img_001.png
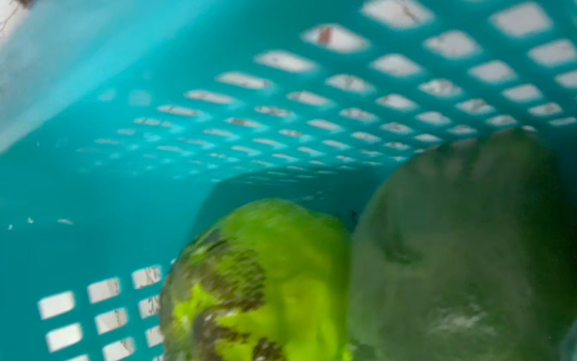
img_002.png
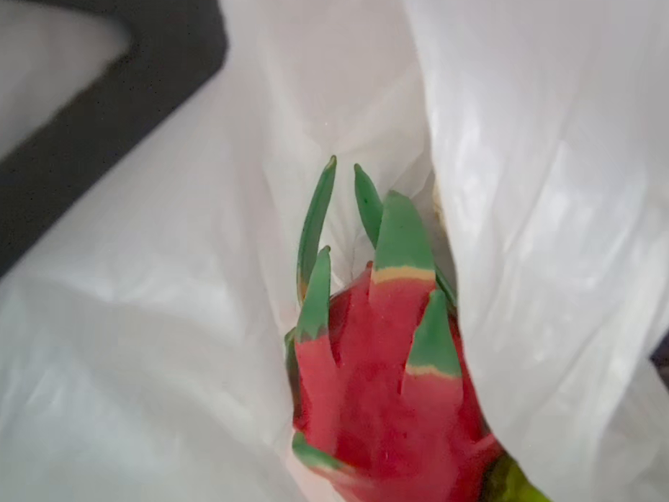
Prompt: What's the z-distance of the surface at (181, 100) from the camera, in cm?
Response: 8.8cm.

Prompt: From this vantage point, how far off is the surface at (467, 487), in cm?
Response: 19.7cm.

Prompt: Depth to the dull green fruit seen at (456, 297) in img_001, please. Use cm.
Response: 8.6cm.

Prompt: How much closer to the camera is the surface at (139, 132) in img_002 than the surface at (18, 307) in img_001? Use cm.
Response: 7.6cm.

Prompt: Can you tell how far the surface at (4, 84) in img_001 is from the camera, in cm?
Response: 10.4cm.

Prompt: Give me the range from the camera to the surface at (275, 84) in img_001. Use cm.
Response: 8.1cm.

